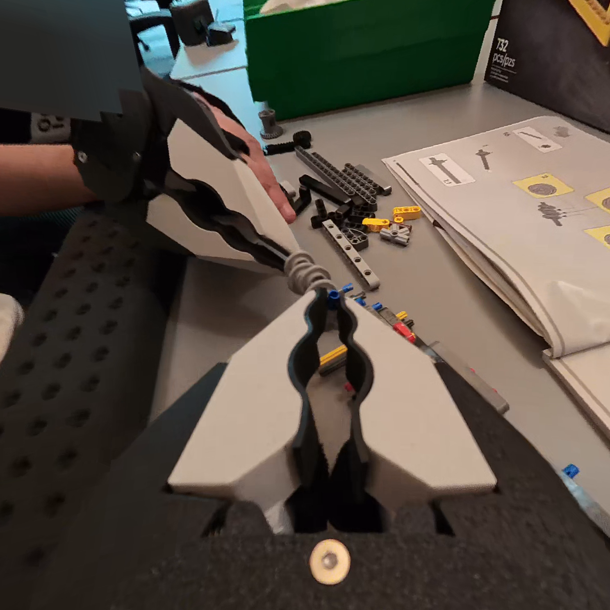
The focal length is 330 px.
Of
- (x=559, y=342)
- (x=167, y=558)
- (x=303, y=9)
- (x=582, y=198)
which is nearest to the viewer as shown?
(x=167, y=558)

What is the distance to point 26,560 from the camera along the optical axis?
0.15 metres

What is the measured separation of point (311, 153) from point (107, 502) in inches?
14.48

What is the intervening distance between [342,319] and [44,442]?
17.5 centimetres

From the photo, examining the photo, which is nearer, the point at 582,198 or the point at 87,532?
the point at 87,532

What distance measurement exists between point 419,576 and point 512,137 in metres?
0.41

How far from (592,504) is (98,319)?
29.5cm

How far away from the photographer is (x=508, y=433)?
2.66 inches

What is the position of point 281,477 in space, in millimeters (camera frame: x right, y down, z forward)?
(-4, 36, 66)

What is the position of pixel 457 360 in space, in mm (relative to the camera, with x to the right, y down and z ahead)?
(90, 33, 182)

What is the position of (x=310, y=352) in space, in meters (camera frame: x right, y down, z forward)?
(0.003, 0.016, 0.104)

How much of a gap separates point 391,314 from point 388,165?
200mm

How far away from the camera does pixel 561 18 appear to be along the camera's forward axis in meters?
0.32

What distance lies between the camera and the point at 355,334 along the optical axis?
10.6cm

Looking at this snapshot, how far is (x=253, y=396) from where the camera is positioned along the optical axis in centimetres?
8.4

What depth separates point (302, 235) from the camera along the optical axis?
0.30 metres

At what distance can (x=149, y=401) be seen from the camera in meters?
0.21

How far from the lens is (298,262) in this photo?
18.4 centimetres

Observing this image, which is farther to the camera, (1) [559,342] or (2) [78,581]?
(1) [559,342]

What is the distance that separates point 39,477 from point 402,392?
190 millimetres

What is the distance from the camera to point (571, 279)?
0.624ft

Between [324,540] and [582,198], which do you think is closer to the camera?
[324,540]

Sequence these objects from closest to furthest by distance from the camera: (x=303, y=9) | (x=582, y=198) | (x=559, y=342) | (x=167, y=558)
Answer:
(x=167, y=558)
(x=559, y=342)
(x=582, y=198)
(x=303, y=9)
